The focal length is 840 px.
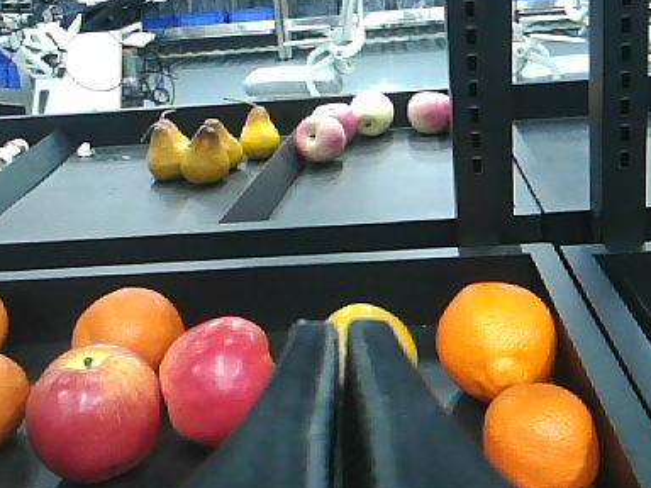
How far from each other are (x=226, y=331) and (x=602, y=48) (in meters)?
0.404

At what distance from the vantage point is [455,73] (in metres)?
0.753

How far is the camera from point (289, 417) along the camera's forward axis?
91 millimetres

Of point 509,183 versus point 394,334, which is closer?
point 394,334

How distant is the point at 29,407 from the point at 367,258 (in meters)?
0.323

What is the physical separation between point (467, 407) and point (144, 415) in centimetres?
24.3

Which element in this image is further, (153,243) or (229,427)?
(153,243)

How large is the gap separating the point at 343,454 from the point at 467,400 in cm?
57.9

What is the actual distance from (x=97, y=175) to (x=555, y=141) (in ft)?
2.470

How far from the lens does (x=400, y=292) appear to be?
2.627 ft

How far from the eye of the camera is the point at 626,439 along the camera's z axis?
50.1cm

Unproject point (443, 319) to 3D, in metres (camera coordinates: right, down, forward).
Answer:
(0.095, 0.060, 0.679)

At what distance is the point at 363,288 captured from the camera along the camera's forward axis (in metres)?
0.802

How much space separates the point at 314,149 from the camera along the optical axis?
1314 mm

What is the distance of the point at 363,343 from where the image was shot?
0.366ft

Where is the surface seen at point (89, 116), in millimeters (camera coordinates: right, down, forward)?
(-439, -239, 1576)

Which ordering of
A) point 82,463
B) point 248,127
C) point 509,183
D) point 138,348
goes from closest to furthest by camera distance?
point 82,463 → point 138,348 → point 509,183 → point 248,127

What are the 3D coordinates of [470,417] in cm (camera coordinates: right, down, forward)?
(11.0, 13.1, 65.4)

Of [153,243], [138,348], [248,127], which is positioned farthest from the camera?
[248,127]

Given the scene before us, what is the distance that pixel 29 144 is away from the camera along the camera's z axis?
1.565 m

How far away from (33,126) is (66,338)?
2.789 ft

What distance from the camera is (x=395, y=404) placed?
3.69 inches

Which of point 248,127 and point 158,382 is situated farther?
point 248,127
